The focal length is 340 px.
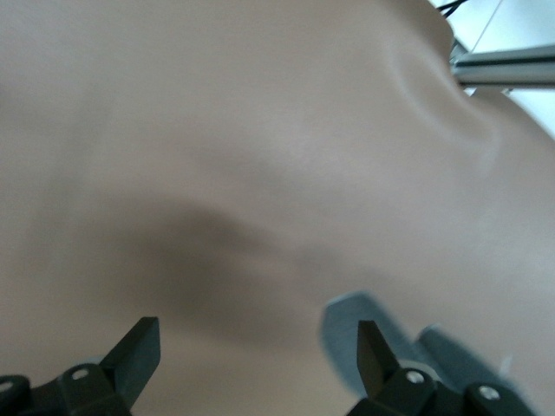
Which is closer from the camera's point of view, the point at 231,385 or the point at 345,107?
the point at 345,107

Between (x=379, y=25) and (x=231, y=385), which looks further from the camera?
(x=231, y=385)

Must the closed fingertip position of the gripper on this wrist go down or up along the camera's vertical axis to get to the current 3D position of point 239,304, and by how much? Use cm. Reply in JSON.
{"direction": "down", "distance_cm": 8.0}

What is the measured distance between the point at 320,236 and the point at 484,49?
1.219 ft

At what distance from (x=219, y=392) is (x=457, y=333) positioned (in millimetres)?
529

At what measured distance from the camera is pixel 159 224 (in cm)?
43.1

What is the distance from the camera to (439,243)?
625 millimetres

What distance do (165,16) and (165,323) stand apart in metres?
0.39

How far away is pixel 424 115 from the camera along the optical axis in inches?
20.40

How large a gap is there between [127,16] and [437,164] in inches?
19.32

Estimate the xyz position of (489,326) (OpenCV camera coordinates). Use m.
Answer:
(0.489, 0.268, 0.778)

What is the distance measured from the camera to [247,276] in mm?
503

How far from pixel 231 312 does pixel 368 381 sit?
408 millimetres

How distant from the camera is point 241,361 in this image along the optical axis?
1.807 ft

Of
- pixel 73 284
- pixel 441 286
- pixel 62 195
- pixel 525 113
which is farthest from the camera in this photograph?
pixel 441 286

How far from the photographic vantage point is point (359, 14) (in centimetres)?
43.1

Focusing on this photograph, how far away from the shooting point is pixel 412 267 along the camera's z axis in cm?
62.0

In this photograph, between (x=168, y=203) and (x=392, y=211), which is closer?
(x=168, y=203)

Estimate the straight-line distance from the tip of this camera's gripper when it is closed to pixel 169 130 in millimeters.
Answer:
307

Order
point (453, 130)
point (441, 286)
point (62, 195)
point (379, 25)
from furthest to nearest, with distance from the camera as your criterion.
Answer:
1. point (441, 286)
2. point (453, 130)
3. point (379, 25)
4. point (62, 195)

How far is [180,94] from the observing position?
1.278 ft

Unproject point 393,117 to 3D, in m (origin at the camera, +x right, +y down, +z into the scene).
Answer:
(0.169, -0.141, 0.502)

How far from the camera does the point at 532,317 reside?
0.84m

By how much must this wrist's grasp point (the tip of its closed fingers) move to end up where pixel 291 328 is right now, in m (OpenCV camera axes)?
(0.030, 0.134, 0.401)

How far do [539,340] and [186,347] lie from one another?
927 millimetres

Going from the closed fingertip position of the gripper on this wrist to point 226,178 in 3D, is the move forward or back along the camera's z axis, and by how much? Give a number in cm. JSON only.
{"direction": "forward", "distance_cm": 27.8}

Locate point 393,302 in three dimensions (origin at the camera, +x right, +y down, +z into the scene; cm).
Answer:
(21.3, 17.0, 63.1)
